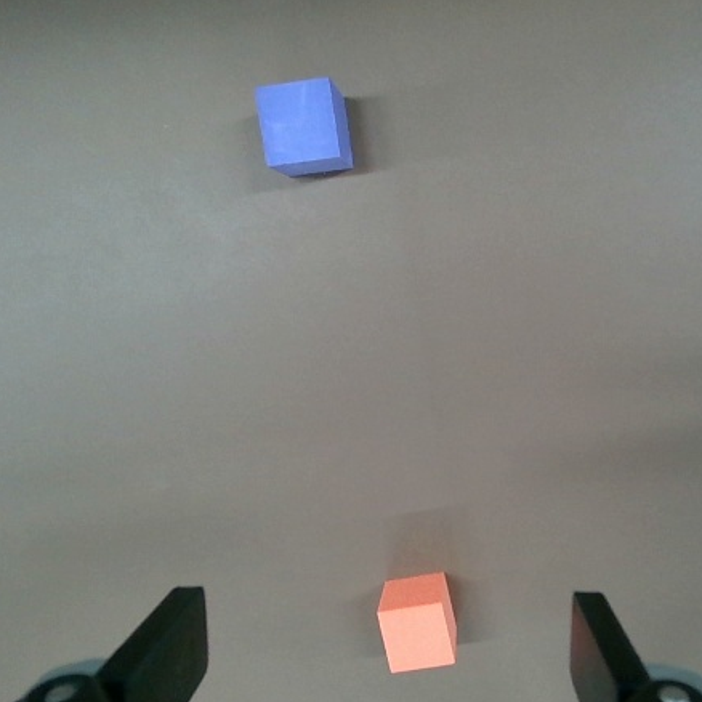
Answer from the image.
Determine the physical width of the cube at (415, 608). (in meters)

0.069 m

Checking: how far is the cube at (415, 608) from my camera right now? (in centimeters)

56.0 cm

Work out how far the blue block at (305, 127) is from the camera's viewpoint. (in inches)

18.9 in

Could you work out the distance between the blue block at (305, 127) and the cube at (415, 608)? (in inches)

16.5 in

